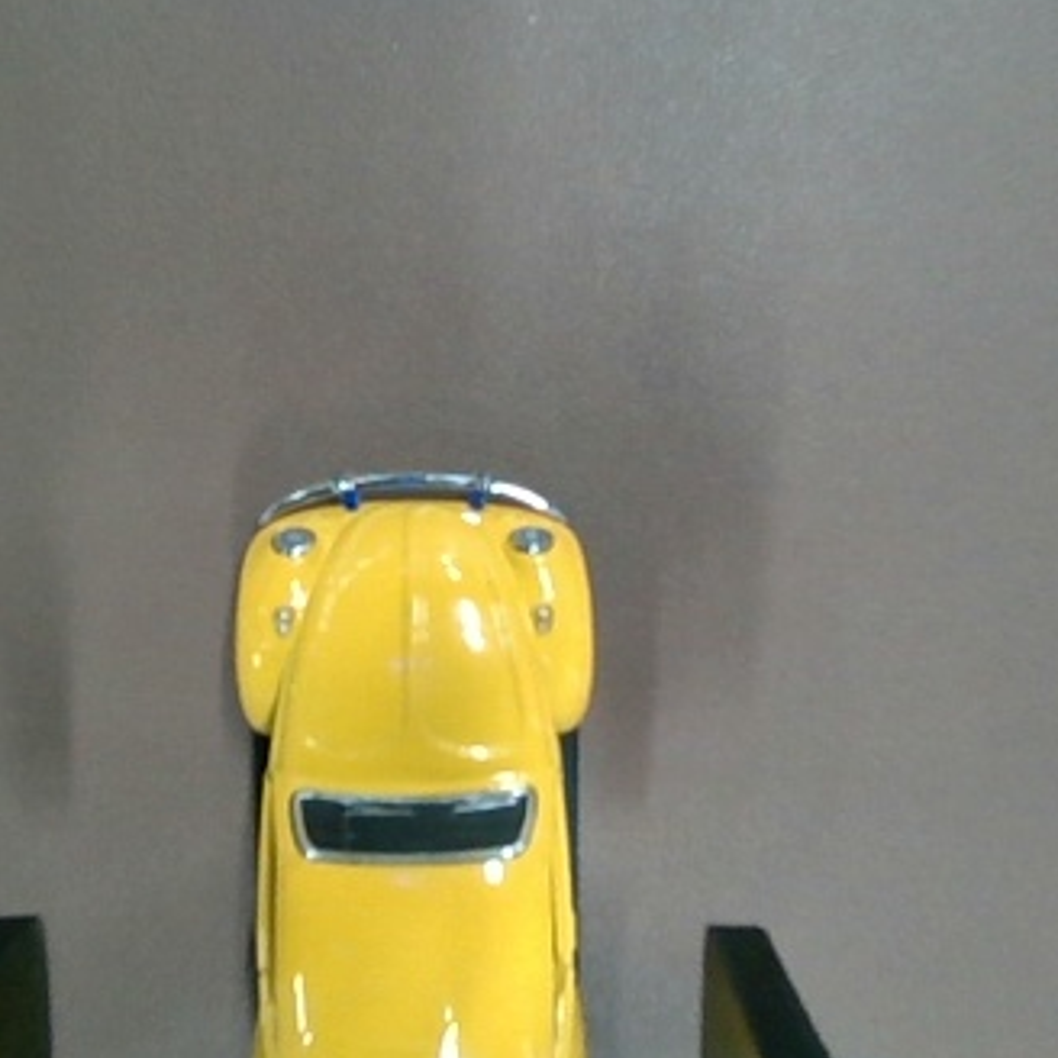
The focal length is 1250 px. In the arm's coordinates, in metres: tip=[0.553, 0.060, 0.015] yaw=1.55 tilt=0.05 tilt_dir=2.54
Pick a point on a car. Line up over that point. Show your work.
Car: pixel (414, 827)
Going straight down, the gripper lands at: (387, 962)
Gap right in the image ~ 0.004 m
Gap up in the image ~ 0.022 m
Image right, in the arm's axes = (cos(yaw), sin(yaw)) = (cos(1.55), sin(1.55)) = (0.021, 1.000)
Image up, in the arm's axes = (-sin(yaw), cos(yaw)) = (-1.000, 0.021)
Move = gap right * image right + gap up * image up = 0.004 * (0.021, 1.000) + 0.022 * (-1.000, 0.021) = (-0.022, 0.004) m
Target = tip + move = (0.553, 0.060) + (-0.022, 0.004) = (0.531, 0.064) m
Length of the move = sqrt((-0.022)**2 + 0.004**2) = 0.022 m
Lined up to begin with (within 0.02 m)? 0.022 >= 0.02, so no
